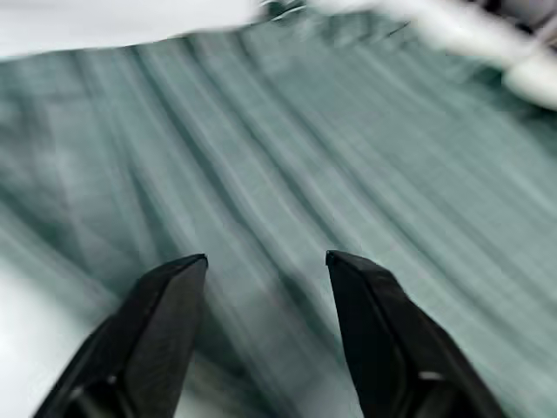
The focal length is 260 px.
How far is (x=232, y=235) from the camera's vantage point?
132 mm

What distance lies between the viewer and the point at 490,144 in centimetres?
21.5

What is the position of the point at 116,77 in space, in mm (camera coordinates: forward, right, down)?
(174, -105, -101)

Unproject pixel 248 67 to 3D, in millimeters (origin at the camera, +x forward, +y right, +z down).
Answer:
(207, -21, -128)

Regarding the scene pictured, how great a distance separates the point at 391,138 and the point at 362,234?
0.095 metres

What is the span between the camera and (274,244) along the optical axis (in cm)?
13.4

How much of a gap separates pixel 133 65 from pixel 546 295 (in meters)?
0.301

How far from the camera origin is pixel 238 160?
0.159m

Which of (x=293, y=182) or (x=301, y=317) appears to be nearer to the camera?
(x=301, y=317)

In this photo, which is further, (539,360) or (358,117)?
(358,117)

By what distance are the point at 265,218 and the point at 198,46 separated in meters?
0.164

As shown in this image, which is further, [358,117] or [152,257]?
[358,117]

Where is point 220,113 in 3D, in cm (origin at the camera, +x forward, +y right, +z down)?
(17.7, -3.6, -7.8)

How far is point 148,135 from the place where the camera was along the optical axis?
0.509 ft

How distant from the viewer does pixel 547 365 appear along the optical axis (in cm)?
13.0

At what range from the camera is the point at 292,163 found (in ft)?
0.546

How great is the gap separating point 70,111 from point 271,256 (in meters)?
0.145

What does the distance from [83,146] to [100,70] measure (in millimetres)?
70

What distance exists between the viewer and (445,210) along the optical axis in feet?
0.562

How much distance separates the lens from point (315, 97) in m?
0.205

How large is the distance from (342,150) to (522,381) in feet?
0.519
